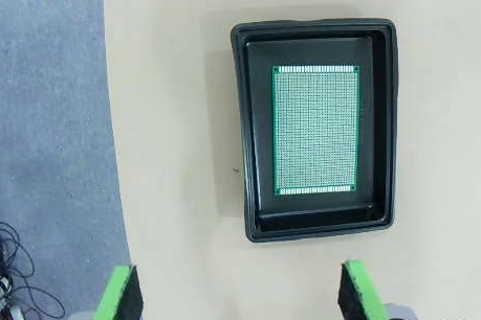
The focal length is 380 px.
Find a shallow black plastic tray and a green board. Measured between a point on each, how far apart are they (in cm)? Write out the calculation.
Shallow black plastic tray: pixel (350, 41), depth ≈ 31.5 cm
Green board: pixel (315, 97), depth ≈ 33.0 cm
Difference across the image ≈ 5.8 cm
Depth difference = 33.0 - 31.5 = 1.5 cm
Total distance = √(difference across the image² + depth difference²) = √(5.8² + 1.5²) = 6.0 cm
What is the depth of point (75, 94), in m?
1.19
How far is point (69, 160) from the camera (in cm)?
125.5
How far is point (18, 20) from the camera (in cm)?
111.7
